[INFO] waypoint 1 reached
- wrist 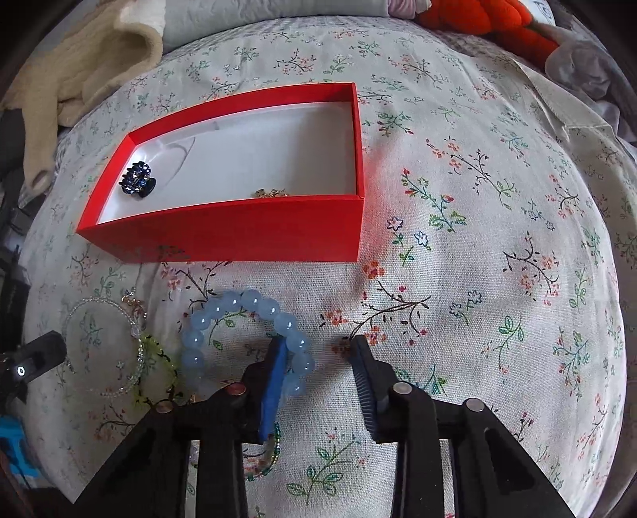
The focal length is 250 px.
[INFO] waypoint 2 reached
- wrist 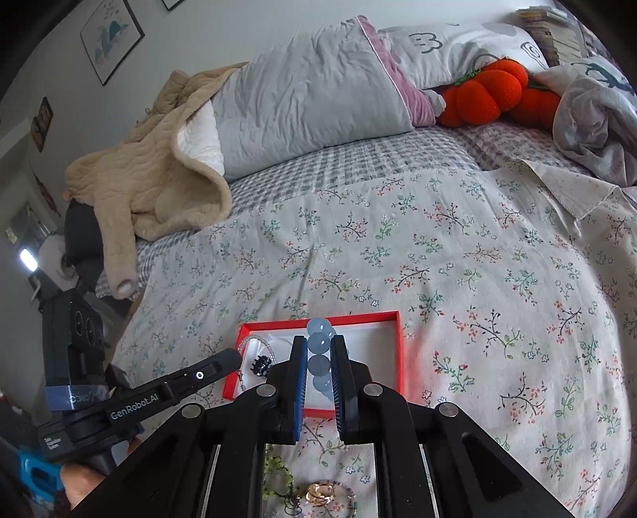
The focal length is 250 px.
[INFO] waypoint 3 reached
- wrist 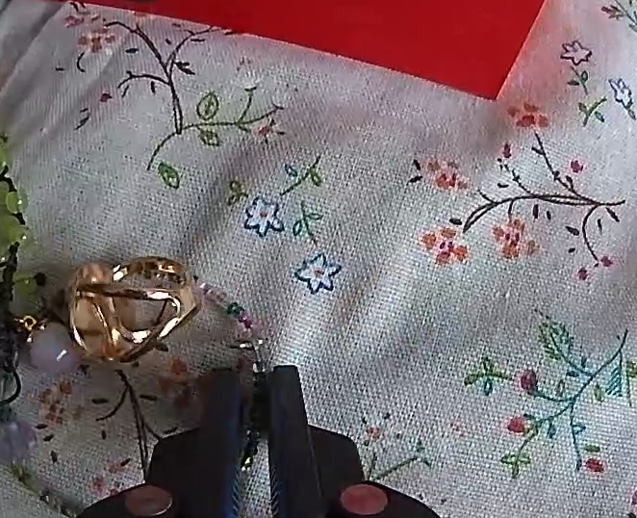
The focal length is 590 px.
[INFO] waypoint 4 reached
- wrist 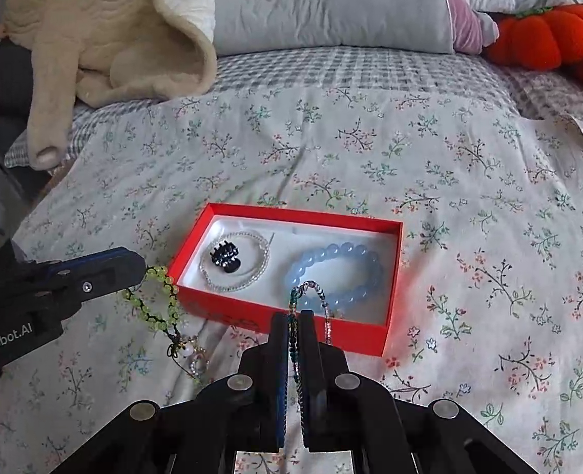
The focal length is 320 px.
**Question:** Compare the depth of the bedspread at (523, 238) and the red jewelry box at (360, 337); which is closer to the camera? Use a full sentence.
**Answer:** Weighing the bedspread at (523, 238) against the red jewelry box at (360, 337) for camera distance, the nearer is the red jewelry box.

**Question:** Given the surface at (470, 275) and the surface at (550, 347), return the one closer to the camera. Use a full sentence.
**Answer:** Of the surface at (550, 347) and the surface at (470, 275), the one nearer the lens is the surface at (550, 347).

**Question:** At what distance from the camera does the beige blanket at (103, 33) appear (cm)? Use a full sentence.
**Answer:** Seen from the camera, the beige blanket at (103, 33) lies at a depth of 70.9 centimetres.

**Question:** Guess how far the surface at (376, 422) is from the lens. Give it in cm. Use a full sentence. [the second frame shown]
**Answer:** The depth of the surface at (376, 422) is 6.8 centimetres.

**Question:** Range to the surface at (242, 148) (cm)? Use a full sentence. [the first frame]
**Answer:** The distance between the lens and the surface at (242, 148) is 12.3 centimetres.

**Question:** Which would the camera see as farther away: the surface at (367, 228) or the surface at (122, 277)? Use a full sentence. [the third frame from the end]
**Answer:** Comparing the surface at (367, 228) with the surface at (122, 277), the object at greater depth is the surface at (122, 277).

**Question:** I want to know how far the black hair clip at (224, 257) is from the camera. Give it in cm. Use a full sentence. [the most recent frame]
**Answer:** Relative to the camera, the black hair clip at (224, 257) sits at a depth of 25.9 centimetres.

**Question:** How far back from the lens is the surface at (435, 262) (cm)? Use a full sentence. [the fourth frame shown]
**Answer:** The surface at (435, 262) appears at a camera distance of 26.5 centimetres.

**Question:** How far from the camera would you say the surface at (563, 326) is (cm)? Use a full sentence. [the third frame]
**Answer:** The surface at (563, 326) lies at roughly 13.3 centimetres from the camera.

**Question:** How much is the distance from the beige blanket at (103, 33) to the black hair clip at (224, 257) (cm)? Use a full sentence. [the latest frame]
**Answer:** The distance from the beige blanket at (103, 33) to the black hair clip at (224, 257) is 96.1 centimetres.

